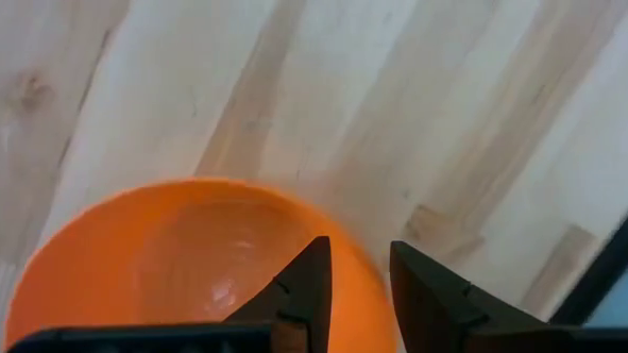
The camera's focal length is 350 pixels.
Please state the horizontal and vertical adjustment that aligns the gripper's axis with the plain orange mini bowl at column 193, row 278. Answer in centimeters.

Go 7.1 cm left and 3.0 cm down.

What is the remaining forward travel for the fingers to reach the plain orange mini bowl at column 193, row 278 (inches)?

About 1.2 in.

